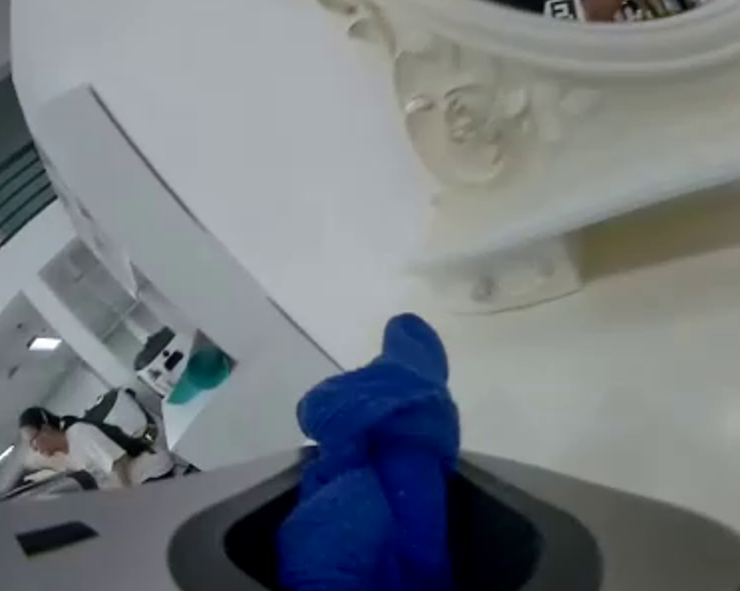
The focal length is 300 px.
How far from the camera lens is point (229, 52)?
0.419 m

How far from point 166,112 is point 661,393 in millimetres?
1016

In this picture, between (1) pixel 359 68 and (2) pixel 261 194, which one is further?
(2) pixel 261 194

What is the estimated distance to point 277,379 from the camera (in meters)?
1.038

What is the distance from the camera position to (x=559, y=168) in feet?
0.907

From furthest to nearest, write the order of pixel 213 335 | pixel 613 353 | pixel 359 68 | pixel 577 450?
pixel 213 335 → pixel 359 68 → pixel 613 353 → pixel 577 450

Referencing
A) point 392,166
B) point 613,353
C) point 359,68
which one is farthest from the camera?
point 392,166

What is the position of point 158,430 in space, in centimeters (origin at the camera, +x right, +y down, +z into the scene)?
(-157.3, 98.3, 187.2)

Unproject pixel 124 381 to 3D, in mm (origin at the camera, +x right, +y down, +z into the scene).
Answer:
(-2203, 750, 2244)

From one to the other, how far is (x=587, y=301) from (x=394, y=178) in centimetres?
32.7

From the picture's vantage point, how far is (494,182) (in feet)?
1.083

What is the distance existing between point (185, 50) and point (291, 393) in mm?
1038

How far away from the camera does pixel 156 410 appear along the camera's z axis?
83.45 inches

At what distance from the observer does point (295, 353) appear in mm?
1099

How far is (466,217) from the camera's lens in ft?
1.201

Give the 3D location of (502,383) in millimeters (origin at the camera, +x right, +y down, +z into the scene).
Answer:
(118, 79, 247)

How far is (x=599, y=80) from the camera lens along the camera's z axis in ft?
0.640

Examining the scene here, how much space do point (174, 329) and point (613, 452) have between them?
183.5 centimetres

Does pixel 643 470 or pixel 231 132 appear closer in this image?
pixel 643 470

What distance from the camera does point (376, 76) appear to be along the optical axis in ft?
1.134

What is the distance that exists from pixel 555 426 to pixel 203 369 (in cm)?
104.3

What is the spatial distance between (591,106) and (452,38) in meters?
0.152

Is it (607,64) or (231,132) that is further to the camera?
(231,132)
